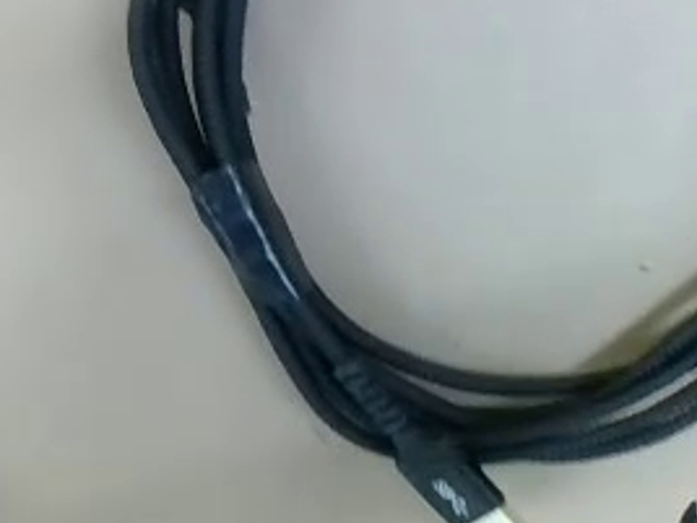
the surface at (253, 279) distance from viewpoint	18.5 cm
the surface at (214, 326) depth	20.6 cm
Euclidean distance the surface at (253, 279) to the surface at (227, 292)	2.0 cm
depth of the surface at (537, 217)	20.2 cm
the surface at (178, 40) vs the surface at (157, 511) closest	the surface at (178, 40)
